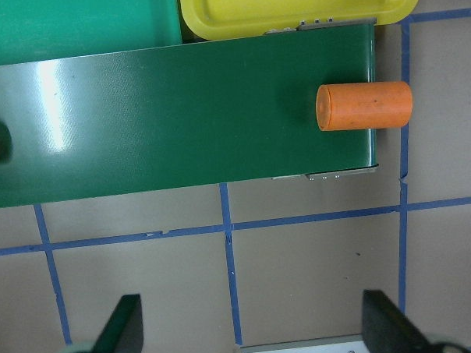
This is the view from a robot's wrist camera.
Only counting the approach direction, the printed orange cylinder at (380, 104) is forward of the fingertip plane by twenty centimetres.
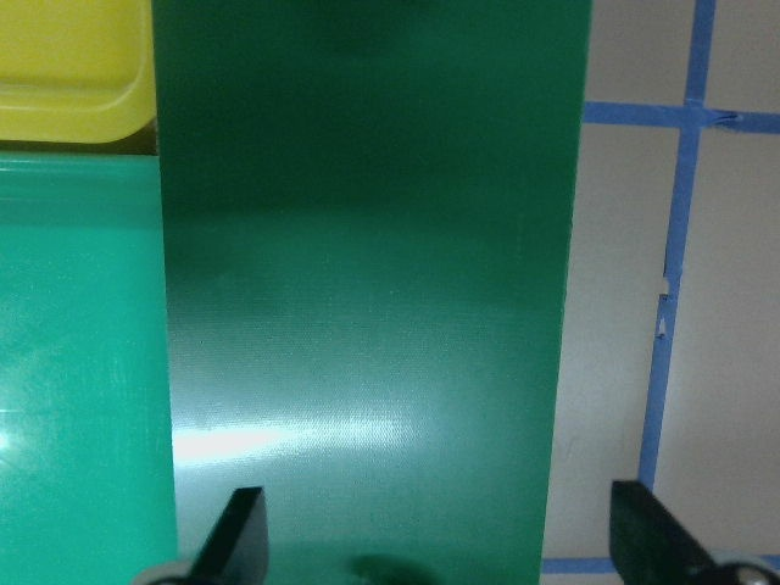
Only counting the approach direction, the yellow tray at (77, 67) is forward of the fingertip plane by eleven centimetres.
